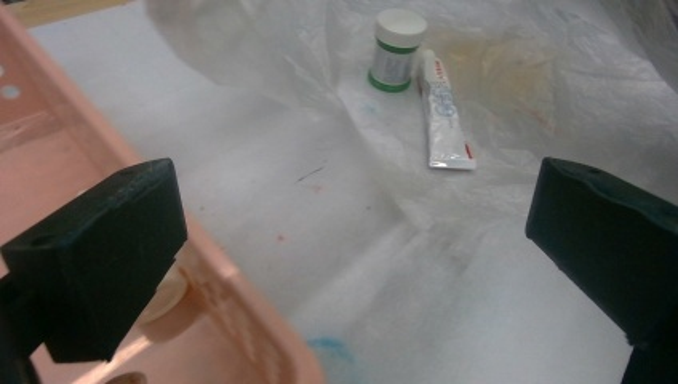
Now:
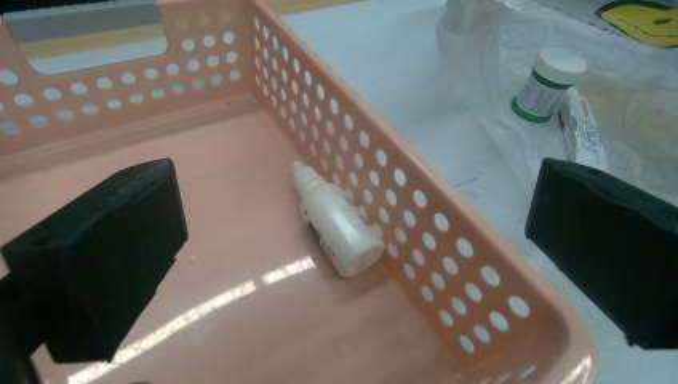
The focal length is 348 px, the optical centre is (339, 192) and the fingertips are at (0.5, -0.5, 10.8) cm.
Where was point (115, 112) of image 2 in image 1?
out of view
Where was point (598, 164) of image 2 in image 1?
[451, 128]
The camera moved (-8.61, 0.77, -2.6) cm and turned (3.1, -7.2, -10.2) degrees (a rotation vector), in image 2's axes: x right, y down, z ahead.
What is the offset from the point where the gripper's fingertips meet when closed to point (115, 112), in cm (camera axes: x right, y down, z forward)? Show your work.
In image 1: out of view, so can't triangulate
Depth ≈ 24.9 cm
Right of the camera ≈ -16.2 cm
Down from the camera ≈ -5.8 cm
From the fingertips = (right, down, depth) - fingertips = (-16.2, -5.8, 24.9) - (0.5, -0.5, 10.8) = (-16.7, -5.3, 14.1) cm
Between the fingers? no
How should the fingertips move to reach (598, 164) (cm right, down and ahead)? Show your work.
In image 1: (451, 128)
Lens distortion: small
Without the rotation = (451, 128) rotated by (-3.1, 7.2, 10.2) degrees = (509, 170)
Shift in x = 509 - 598 = -89 px
Pixels from centre = 509 - 339 = 170 px
Depth = (focal length · move right - pixels from centre · move ahead) / shift = (348 · (-8.61) - 170 · (-2.6)) / (-89) = (-2996.28 - (-442)) / (-89) = -2554.28 / (-89) = 28.7 cm
Right of the camera ≈ 21.6 cm
Down from the camera ≈ -2.4 cm
From the fingertips = (right, down, depth) - fingertips = (21.6, -2.4, 28.7) - (0.5, -0.5, 10.8) = (21.1, -1.9, 17.9) cm
Between the fingers? no
